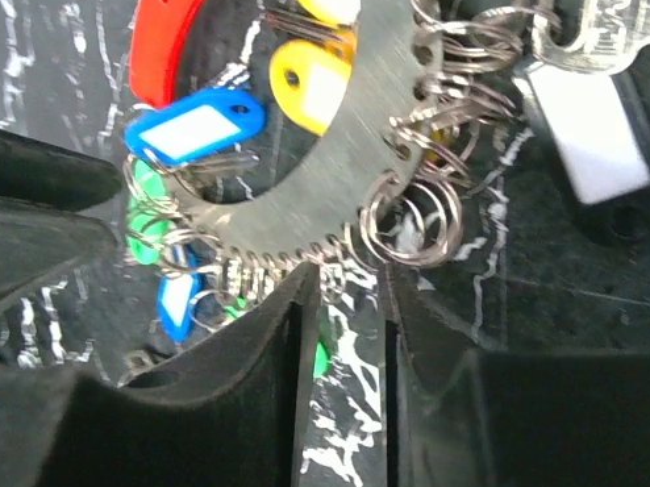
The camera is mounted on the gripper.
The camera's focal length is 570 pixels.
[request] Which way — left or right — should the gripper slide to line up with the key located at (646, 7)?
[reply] right
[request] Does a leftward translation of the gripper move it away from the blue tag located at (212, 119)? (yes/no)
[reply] no
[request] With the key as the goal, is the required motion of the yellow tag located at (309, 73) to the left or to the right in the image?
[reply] right
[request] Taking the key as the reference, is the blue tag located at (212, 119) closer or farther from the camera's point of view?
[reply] farther
